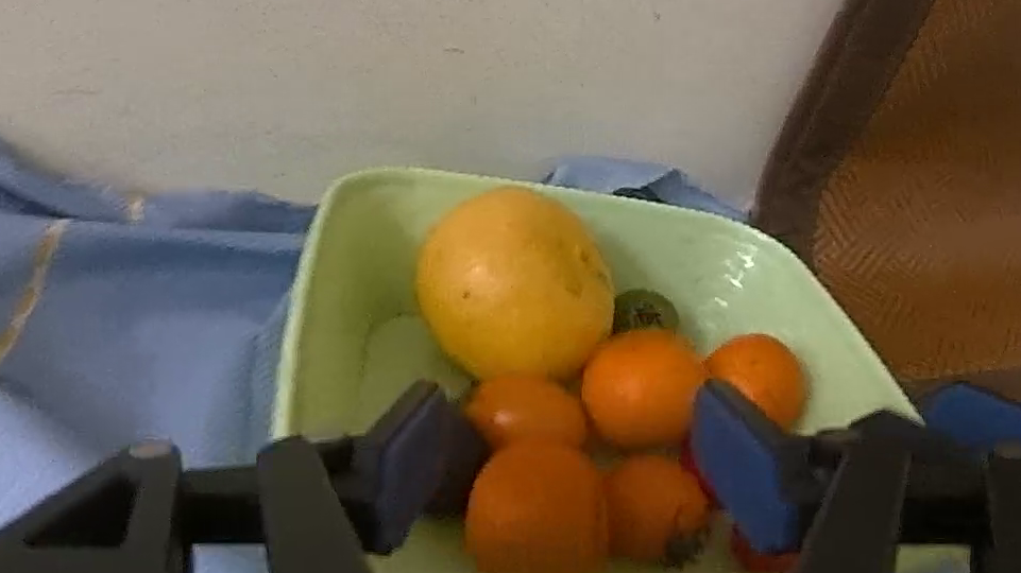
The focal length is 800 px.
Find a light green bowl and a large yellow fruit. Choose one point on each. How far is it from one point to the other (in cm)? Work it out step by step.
Light green bowl: pixel (346, 297), depth ≈ 23.8 cm
Large yellow fruit: pixel (511, 278), depth ≈ 23.2 cm
Difference in the image plane ≈ 5.3 cm
Depth difference = 23.8 − 23.2 = 0.6 cm
Distance = √(difference in the image plane² + depth difference²) = √(5.3² + 0.6²) = 5.3 cm
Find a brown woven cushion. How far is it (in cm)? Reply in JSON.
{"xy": [1014, 52], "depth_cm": 34.3}
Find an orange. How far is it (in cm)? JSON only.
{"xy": [642, 383], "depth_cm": 22.8}
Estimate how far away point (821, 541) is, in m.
0.075
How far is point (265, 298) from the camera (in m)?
0.256
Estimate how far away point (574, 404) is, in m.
0.225
